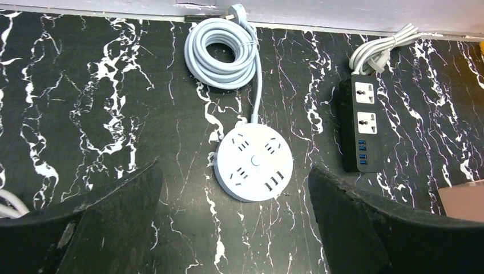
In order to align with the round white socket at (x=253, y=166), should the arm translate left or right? right
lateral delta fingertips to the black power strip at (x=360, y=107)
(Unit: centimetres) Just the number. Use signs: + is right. 19.7
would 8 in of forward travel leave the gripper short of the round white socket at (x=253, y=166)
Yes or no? No
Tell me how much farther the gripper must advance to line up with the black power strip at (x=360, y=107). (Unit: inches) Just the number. 8.1
